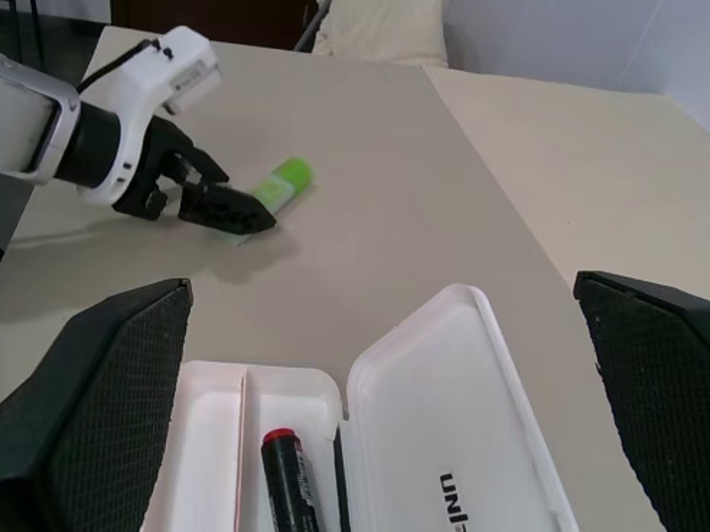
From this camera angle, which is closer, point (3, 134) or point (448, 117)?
point (3, 134)

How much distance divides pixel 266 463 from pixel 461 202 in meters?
0.311

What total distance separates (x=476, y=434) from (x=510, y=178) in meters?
0.381

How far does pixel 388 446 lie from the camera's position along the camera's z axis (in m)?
0.261

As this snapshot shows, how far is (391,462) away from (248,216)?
191 mm

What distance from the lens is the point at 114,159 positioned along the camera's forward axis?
1.044 feet

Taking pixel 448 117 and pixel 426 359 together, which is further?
pixel 448 117

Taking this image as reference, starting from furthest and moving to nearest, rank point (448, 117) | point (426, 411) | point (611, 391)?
point (448, 117) > point (426, 411) > point (611, 391)

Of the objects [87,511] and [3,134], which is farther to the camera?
[3,134]

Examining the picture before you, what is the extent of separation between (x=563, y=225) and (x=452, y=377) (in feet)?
1.038

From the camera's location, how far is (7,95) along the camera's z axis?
269 millimetres

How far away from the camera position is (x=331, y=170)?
1.589ft

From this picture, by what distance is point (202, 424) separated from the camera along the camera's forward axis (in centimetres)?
28.4

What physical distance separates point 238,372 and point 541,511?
16.7cm

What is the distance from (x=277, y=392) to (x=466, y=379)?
11.2 centimetres

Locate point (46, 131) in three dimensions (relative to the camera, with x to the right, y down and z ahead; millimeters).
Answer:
(-162, -71, 289)

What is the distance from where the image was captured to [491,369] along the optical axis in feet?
0.745

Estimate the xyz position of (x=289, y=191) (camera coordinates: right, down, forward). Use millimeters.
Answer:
(-51, -58, 436)

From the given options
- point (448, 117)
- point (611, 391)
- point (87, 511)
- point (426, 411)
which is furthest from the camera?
point (448, 117)

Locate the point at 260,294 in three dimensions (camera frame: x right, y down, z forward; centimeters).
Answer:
(-6.0, 1.8, 35.5)

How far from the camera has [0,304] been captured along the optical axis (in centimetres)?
30.5

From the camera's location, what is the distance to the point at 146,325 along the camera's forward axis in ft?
0.259

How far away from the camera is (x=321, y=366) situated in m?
0.326
